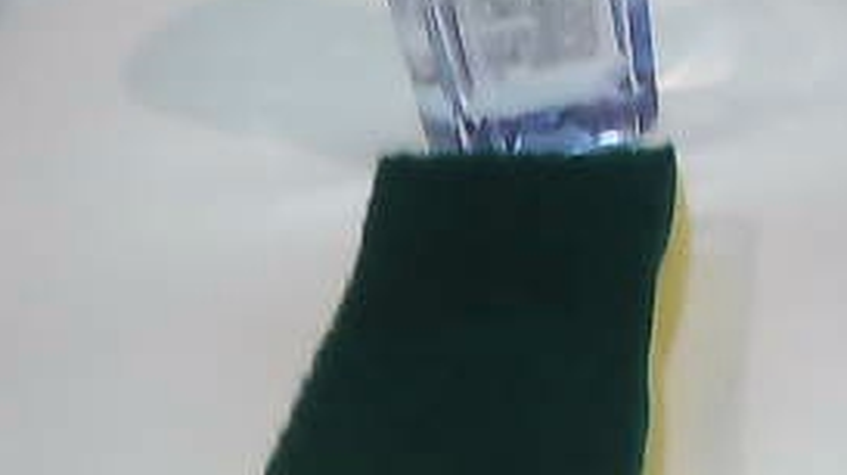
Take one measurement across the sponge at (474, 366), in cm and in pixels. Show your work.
True span ≈ 6.7 cm
Opposite edges: (316, 360), (657, 375)
Apparent span = √((657 - 316)² + (375 - 360)²) = 341 px
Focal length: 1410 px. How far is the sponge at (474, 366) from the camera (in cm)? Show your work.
Depth = focal length × true span / apparent span = 1410 × 6.7 / 341 = 27.7 cm
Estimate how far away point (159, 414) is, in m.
0.315
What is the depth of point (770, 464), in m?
0.277
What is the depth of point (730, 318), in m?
0.308
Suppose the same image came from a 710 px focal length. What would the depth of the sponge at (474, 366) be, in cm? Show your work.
Depth = focal length × true span / apparent span = 710 × 6.7 / 341 = 14.0 cm
